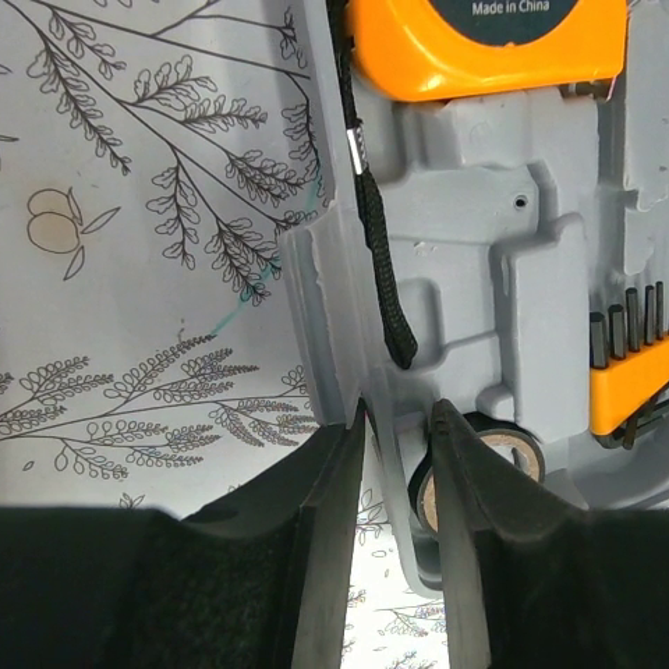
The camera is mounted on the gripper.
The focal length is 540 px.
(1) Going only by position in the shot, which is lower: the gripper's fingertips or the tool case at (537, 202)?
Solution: the gripper's fingertips
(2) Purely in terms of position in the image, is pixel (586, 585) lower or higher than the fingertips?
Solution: lower
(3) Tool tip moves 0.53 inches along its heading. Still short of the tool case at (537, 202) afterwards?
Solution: yep
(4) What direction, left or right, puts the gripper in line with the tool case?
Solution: right
